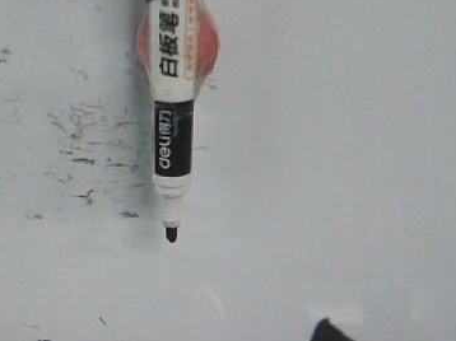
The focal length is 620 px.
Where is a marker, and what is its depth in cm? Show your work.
Pixel: (177, 118)
Edge pixels: (153, 97), (194, 97)
Size in the image = 194 - 153 = 41 px
Real size ≈ 1.4 cm
Depth = focal length · real size / size in the image = 620 · 1.4 / 41 = 21.2 cm
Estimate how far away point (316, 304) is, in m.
0.29
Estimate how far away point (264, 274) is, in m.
0.28
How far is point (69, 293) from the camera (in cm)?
28.2
